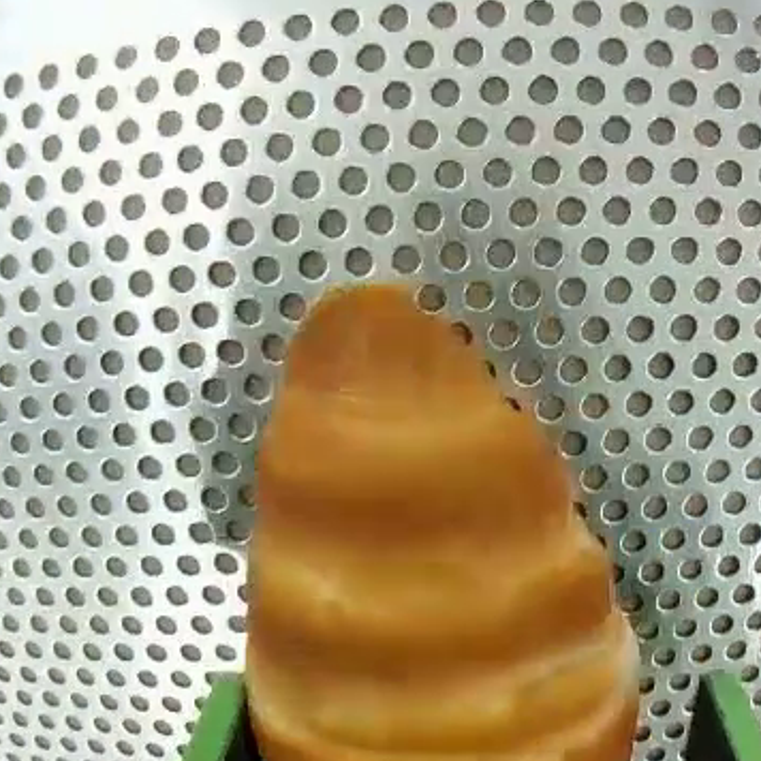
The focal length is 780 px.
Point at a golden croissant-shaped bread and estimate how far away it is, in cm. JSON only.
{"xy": [445, 657], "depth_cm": 11.0}
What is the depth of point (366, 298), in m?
0.11
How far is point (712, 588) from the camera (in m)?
0.15
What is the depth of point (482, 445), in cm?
11.1
